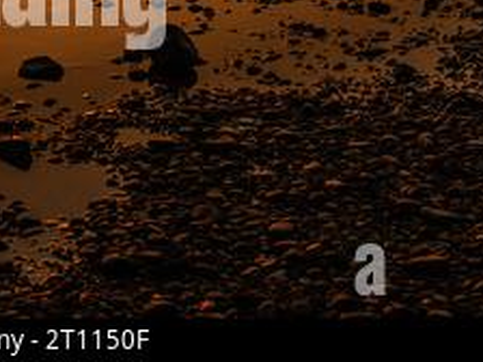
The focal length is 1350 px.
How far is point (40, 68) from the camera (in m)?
11.422
